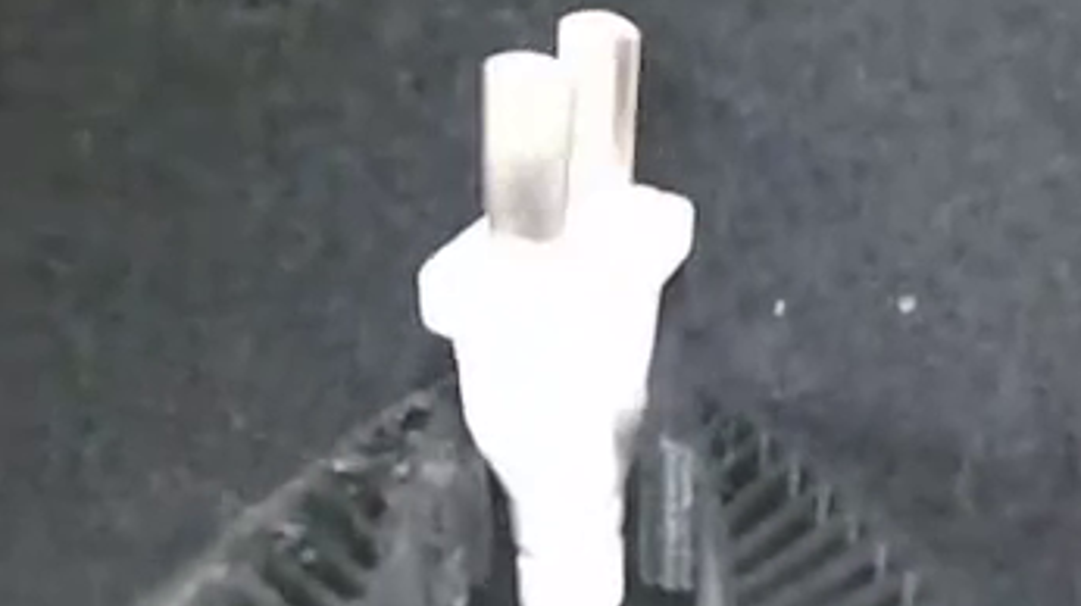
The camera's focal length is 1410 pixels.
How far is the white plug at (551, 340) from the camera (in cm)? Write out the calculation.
True size ≈ 1.9 cm
Opposite edges: (424, 318), (651, 358)
Size in pixels = √((651 − 424)² + (358 − 318)²) = 230 px
Distance = focal length × true size / size in pixels = 1410 × 1.9 / 230 = 11.6 cm
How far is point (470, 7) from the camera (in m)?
0.11
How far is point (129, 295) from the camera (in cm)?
11.6
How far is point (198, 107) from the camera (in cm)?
11.3
